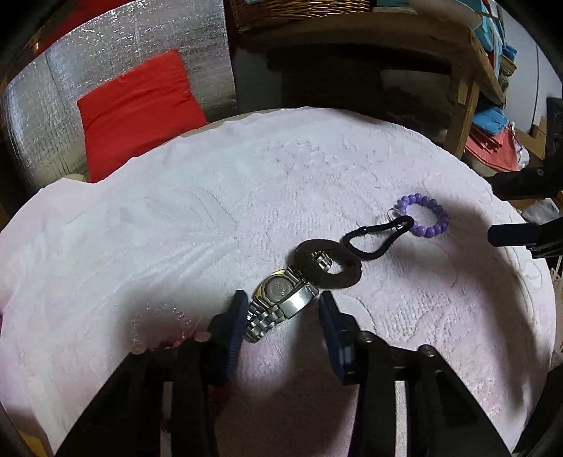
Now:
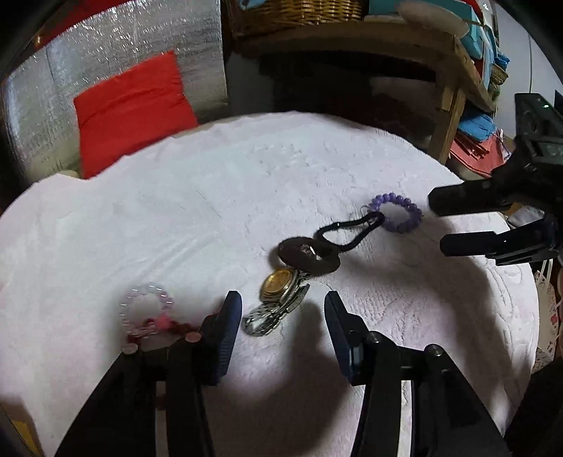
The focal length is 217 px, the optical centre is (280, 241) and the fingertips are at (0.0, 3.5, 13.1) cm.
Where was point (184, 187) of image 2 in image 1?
[196, 190]
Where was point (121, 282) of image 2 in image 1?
[132, 295]
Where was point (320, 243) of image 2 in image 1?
[344, 250]
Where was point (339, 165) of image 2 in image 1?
[360, 164]
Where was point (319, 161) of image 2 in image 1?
[339, 159]
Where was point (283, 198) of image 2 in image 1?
[304, 201]
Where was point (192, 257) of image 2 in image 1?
[208, 268]
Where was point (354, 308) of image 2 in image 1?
[386, 323]
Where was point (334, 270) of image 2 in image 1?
[359, 281]
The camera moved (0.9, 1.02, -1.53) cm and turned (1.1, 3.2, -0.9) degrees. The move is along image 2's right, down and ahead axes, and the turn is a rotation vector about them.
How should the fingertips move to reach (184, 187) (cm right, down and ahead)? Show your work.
Match in image 1: (196, 190)
Lens distortion: small
With the camera's turn undone = (196, 190) rotated by (-1.1, -3.2, 0.9) degrees = (183, 192)
Parallax in y = 192 - 187 = 5 px, too small to triangulate
Depth ≈ 24.2 cm
Right of the camera ≈ -11.8 cm
Down from the camera ≈ -6.6 cm
Offset = (right, down, depth) - fingertips = (-11.8, -6.6, 24.2) - (0.0, 3.5, 13.1) = (-11.8, -10.1, 11.1) cm
Is that point where the fingertips would close? no
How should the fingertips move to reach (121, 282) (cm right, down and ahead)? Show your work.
Match in image 1: (132, 295)
Lens distortion: too large to triangulate
Depth ≈ 14.7 cm
Right of the camera ≈ -13.7 cm
Down from the camera ≈ 3.6 cm
Offset = (right, down, depth) - fingertips = (-13.7, 3.6, 14.7) - (0.0, 3.5, 13.1) = (-13.7, 0.1, 1.6) cm
Is that point where the fingertips would close? no
